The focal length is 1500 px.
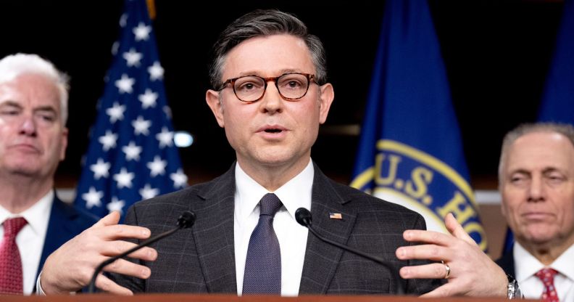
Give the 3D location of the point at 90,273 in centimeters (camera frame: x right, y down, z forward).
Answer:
(-47, 29, 360)

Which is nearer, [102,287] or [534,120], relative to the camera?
[102,287]

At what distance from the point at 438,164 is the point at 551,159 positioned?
658 millimetres

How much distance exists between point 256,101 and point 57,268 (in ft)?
2.56

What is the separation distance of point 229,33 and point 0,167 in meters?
1.84

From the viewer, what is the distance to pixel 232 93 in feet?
14.0

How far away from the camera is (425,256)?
3.54m

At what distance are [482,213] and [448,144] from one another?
2188 millimetres

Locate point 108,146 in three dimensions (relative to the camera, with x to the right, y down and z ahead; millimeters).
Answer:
(-839, -22, 7039)

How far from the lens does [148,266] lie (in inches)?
156

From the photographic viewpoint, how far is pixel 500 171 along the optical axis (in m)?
6.49

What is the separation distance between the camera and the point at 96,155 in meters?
7.02

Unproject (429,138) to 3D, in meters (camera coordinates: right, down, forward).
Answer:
(0.64, -0.06, 6.77)

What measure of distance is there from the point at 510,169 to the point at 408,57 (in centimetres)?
90

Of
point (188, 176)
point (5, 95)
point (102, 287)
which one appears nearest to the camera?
point (102, 287)

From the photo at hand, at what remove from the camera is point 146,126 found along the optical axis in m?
7.12

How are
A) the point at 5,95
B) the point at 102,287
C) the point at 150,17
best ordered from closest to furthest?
1. the point at 102,287
2. the point at 5,95
3. the point at 150,17

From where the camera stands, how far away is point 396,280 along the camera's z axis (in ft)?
10.8

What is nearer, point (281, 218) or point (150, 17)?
point (281, 218)

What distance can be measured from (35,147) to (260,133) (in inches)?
80.2

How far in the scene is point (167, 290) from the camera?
3.89 m

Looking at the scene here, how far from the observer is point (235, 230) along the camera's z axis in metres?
4.14
